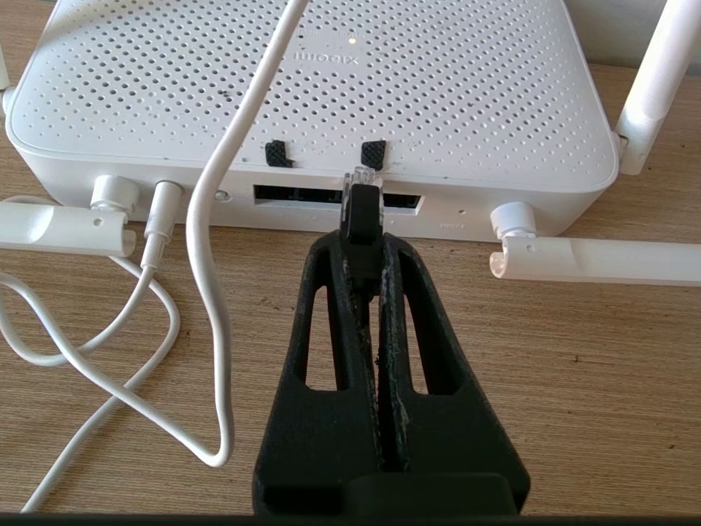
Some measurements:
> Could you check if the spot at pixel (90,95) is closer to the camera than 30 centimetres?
Yes
